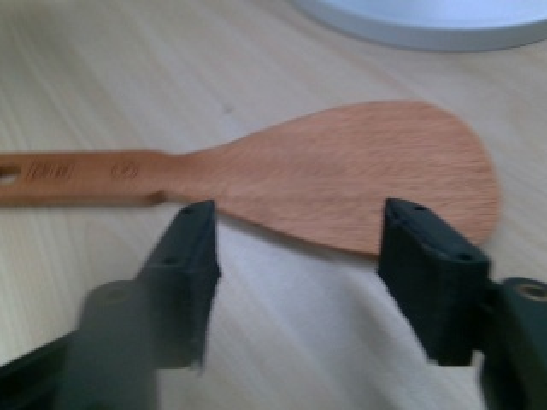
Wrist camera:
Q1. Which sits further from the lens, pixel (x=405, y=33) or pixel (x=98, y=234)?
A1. Pixel (x=405, y=33) is deeper.

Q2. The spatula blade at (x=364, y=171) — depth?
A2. Looks like 0.147 m.

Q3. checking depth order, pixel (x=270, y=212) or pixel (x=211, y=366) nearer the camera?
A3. Pixel (x=211, y=366), it seems.

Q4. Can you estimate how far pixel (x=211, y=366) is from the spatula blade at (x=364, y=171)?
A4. Estimated: 0.090 m.

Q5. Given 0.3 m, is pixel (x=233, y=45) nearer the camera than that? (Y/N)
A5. Y.

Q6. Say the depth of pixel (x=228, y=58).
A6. The depth is 0.202 m.

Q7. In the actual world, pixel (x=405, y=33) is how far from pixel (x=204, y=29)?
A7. Around 0.113 m.

